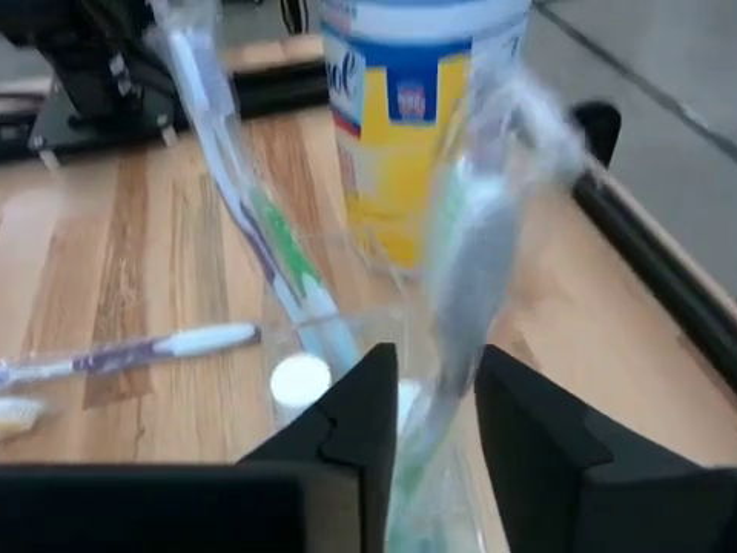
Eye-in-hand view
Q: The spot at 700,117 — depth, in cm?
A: 198.3
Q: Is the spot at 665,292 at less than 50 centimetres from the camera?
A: Yes
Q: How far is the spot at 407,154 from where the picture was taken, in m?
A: 0.267
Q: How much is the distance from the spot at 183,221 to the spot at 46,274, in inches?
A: 4.0
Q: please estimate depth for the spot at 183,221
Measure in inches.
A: 15.8
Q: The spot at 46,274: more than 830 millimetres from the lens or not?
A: No
